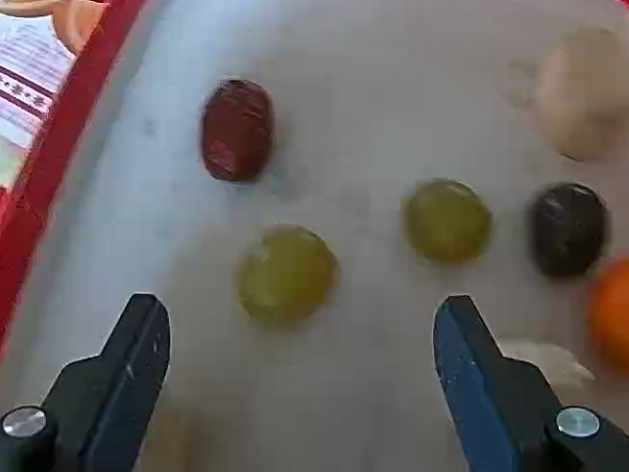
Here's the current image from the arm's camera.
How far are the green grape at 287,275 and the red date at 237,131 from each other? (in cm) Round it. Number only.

5

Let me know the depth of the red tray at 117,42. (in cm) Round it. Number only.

18

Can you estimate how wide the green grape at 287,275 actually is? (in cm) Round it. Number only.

3

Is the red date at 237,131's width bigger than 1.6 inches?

No

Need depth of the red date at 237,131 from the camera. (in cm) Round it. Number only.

16

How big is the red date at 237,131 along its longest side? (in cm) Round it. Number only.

3

